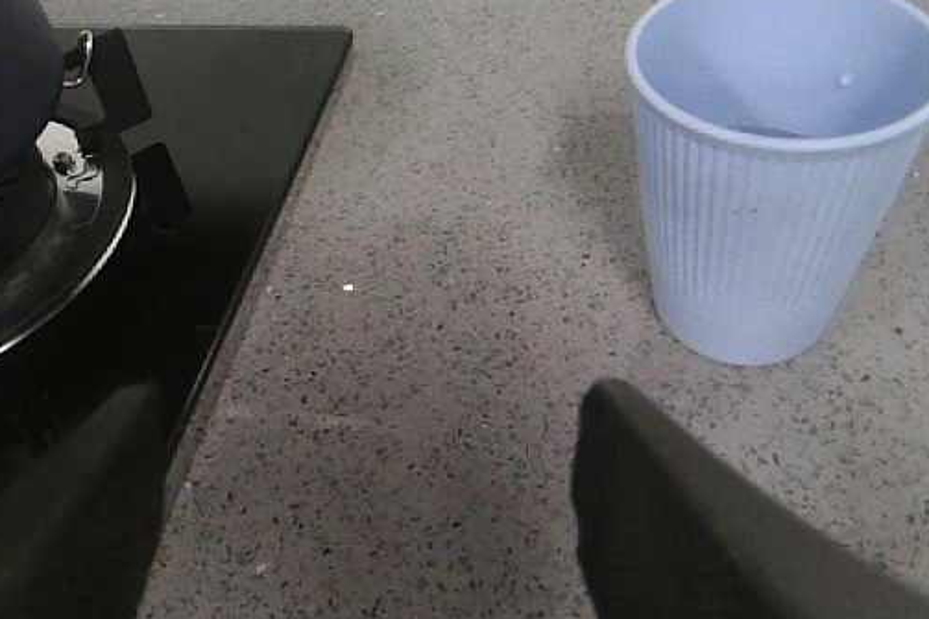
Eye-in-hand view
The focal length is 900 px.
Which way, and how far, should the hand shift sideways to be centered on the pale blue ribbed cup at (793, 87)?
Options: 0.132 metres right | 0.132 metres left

0.132 metres right

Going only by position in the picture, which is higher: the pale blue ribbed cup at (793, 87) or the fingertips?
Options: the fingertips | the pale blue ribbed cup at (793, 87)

the pale blue ribbed cup at (793, 87)

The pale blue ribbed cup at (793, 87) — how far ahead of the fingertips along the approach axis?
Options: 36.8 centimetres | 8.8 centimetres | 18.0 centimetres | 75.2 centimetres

18.0 centimetres

